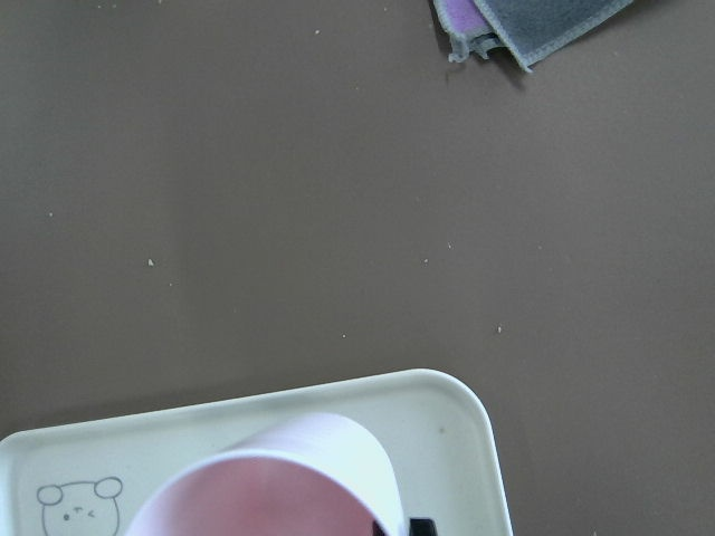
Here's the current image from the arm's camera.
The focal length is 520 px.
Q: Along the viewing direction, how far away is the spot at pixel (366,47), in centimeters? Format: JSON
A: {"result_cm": 30.0}
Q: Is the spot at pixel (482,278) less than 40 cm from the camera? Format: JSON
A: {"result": true}
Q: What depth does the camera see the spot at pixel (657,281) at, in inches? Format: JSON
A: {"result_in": 10.2}
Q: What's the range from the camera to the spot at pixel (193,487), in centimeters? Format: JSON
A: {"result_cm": 18.8}
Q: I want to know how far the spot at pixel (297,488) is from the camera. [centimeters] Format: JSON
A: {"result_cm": 22.0}
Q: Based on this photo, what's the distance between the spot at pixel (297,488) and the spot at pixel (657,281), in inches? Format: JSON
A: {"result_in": 7.9}
